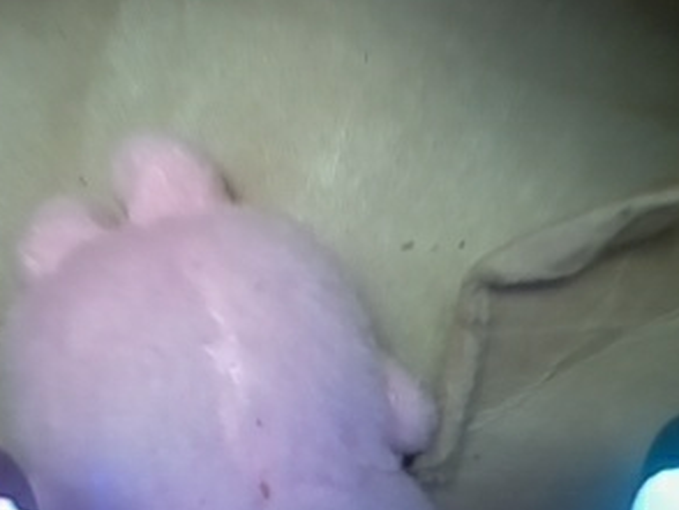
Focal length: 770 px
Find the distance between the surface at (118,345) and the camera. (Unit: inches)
3.0
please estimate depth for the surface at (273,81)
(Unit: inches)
4.5
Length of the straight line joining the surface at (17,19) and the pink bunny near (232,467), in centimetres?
8.2
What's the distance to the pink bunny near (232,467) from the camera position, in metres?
0.074
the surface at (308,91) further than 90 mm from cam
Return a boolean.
True
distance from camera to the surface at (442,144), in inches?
4.4
